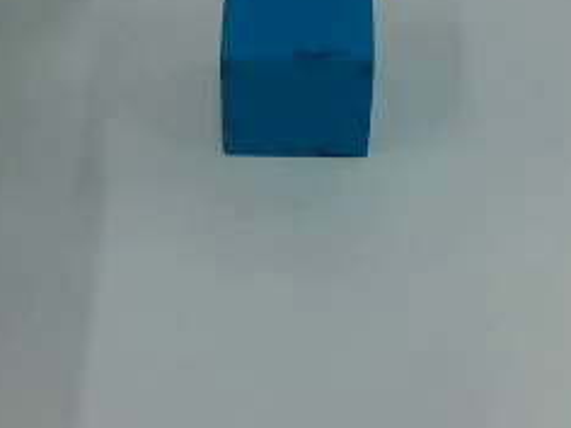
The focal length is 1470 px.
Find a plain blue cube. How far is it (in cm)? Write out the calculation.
Pixel: (293, 10)
Endpoints: (221, 55), (373, 55)
Size in pixels = 373 − 221 = 152 px
Real size ≈ 4.8 cm
Distance = focal length × real size / size in pixels = 1470 × 4.8 / 152 = 46.4 cm
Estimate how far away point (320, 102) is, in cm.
47.8
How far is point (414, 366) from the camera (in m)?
0.445
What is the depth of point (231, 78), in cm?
47.1
